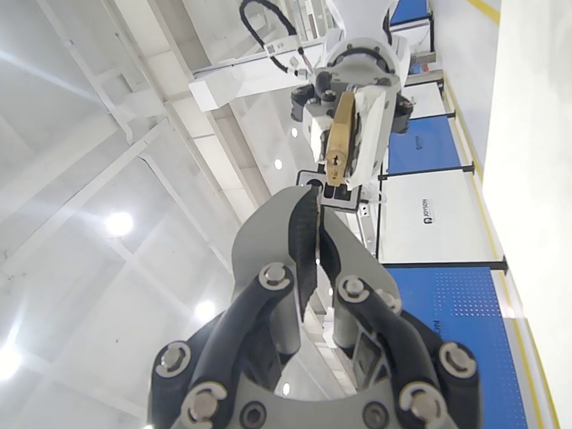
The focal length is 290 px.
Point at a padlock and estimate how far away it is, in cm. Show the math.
Location: (339, 141)
Edge pixels: (332, 185), (347, 92)
Span in the image = √((347 − 332)² + (185 − 92)²) = 94 px
True span ≈ 5.1 cm
Depth = focal length × true span ÷ span in the image = 290 × 5.1 ÷ 94 = 15.7 cm
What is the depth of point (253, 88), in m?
3.460
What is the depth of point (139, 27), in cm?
284.7
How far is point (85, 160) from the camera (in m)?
2.405
